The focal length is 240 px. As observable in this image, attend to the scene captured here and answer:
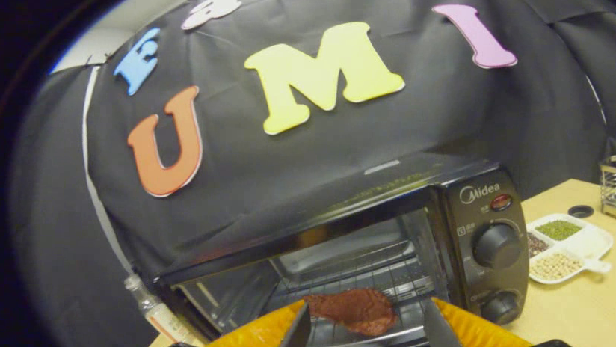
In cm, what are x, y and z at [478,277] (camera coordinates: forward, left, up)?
(11.4, -10.9, -7.6)

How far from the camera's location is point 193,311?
0.187 metres

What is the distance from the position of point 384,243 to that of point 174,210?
587 millimetres

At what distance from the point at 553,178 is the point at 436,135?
406 mm

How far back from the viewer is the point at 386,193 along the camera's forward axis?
0.475 ft

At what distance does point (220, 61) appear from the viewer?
609mm

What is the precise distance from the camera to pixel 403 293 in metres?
0.228

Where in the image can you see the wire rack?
[401, 277]

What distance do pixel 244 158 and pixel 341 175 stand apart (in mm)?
243

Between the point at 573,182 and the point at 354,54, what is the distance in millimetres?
655

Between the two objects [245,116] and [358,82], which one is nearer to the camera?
[358,82]

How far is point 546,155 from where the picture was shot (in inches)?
16.31

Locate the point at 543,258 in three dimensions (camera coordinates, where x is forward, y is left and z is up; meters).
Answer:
(0.172, -0.291, -0.113)

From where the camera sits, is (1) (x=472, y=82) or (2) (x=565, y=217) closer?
(2) (x=565, y=217)

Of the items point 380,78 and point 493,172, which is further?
point 380,78

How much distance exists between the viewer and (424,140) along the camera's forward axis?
49.4cm

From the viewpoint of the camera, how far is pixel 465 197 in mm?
114

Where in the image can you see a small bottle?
[155,311]

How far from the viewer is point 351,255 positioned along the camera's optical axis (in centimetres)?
35.4
